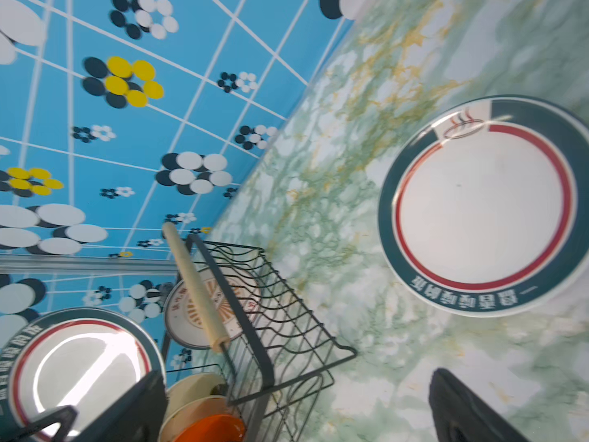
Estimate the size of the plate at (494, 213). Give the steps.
Physical size ≈ 17.4 cm
Edges: (426, 126), (566, 286)
Size in pixels = sqrt((566 - 426)^2 + (286 - 126)^2) = 213 px
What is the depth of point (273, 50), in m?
0.465
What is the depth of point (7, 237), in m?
0.689
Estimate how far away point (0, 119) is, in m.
0.455
